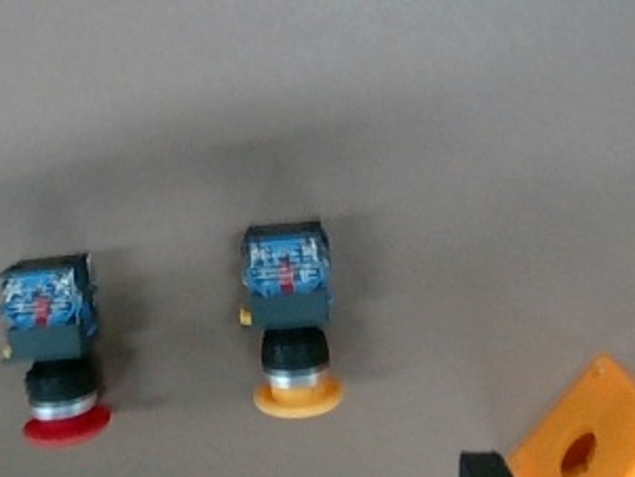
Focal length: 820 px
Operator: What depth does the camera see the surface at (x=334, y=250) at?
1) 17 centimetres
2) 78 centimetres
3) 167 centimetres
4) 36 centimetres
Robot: 4
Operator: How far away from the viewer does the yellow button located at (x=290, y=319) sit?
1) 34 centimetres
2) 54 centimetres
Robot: 1
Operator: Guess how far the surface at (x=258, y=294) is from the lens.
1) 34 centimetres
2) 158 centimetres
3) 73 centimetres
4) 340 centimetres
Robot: 1
